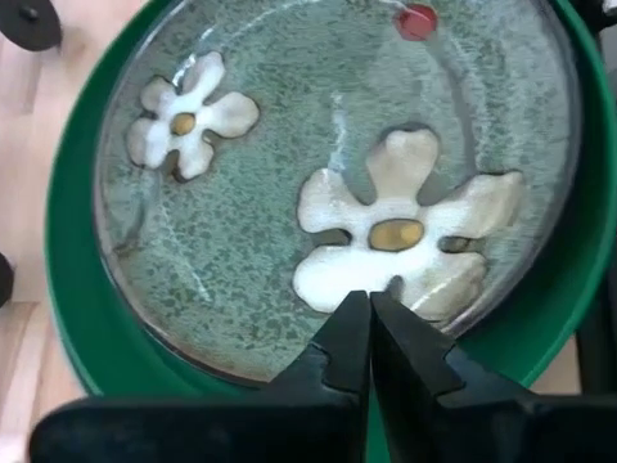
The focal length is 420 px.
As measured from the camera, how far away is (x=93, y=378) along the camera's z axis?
182mm

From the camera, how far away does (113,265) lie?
0.613 feet

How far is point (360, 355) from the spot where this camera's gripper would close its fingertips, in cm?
4.0

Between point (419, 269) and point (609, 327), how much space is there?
8.3cm

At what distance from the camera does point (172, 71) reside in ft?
0.702

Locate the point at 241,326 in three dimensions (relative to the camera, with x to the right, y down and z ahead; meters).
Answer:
(-0.027, 0.038, 0.169)

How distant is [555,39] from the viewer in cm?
14.6

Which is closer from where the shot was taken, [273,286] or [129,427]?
[129,427]

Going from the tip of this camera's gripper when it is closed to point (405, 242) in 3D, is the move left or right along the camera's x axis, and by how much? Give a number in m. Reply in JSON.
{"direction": "right", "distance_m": 0.021}

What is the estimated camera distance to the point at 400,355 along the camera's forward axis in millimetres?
73

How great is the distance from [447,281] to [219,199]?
0.106 meters

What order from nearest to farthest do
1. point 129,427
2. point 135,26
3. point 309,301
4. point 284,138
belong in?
point 129,427, point 309,301, point 284,138, point 135,26

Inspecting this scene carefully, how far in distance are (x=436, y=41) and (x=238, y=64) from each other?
0.310ft

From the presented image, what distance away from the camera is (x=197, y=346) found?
0.168 metres

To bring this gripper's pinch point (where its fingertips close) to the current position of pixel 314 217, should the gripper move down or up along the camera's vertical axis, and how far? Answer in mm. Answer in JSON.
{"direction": "up", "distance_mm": 26}

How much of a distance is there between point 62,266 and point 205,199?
0.076 m

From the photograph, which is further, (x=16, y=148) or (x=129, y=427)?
(x=16, y=148)

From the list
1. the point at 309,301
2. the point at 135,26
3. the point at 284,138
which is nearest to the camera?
the point at 309,301

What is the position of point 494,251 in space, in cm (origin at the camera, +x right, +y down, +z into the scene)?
(6.5, 0.7, 14.3)

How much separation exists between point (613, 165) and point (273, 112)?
13.9 centimetres

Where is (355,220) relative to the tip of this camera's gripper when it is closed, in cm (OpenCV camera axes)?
(0.3, -2.4, 6.0)

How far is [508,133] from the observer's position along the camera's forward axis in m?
0.151

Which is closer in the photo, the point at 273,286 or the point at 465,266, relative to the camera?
the point at 465,266

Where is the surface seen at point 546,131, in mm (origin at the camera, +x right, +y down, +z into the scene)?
(85, -35, 143)

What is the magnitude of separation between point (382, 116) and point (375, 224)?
48mm

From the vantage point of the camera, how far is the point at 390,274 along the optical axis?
15.7 centimetres

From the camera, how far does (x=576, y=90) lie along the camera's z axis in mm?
140
